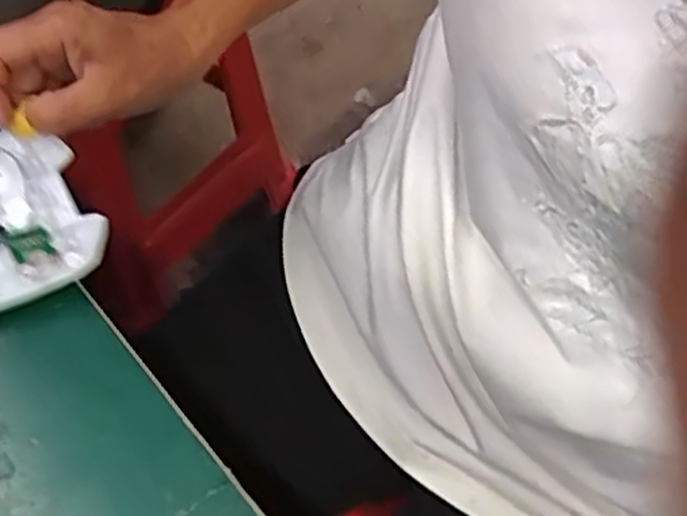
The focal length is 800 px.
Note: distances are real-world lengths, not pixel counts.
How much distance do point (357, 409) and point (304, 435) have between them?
4.00 inches

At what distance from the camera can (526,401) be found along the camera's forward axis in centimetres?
41.1

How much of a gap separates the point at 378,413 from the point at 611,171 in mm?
236

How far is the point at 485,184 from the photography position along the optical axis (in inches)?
14.32

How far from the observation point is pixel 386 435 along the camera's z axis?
0.485m

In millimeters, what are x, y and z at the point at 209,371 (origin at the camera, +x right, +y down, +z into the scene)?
(-98, 83, 572)

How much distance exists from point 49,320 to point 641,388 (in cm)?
28.4

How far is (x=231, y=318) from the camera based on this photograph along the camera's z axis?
0.581 metres

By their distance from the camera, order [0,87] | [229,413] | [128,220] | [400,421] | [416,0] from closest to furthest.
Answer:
[0,87] → [400,421] → [229,413] → [128,220] → [416,0]

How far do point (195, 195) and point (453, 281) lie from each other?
754 millimetres

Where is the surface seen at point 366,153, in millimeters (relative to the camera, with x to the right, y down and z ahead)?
(13, -65, 509)

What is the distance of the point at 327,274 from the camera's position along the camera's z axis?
1.672 feet

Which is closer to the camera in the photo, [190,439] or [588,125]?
[588,125]

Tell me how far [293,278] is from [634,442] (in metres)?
0.230

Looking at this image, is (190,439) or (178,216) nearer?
(190,439)

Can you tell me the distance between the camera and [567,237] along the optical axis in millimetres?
359

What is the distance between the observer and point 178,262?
117.9cm

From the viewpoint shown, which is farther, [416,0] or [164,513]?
[416,0]

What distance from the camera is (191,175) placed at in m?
1.094

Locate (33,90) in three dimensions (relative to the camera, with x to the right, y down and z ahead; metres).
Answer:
(-0.169, -0.092, 0.415)

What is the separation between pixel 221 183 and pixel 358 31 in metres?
0.413

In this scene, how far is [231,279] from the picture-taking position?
0.584 metres

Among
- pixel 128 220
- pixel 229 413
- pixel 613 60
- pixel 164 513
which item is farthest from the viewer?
pixel 128 220
